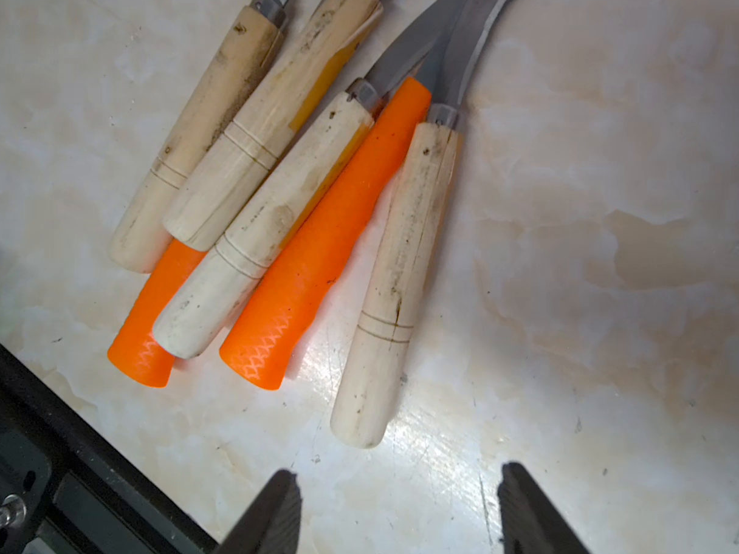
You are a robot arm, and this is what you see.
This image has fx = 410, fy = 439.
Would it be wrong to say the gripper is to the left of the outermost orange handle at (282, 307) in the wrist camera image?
yes
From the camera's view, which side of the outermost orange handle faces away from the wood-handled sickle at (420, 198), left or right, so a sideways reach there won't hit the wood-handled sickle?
left
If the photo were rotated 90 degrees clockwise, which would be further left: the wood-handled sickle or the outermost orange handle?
the outermost orange handle
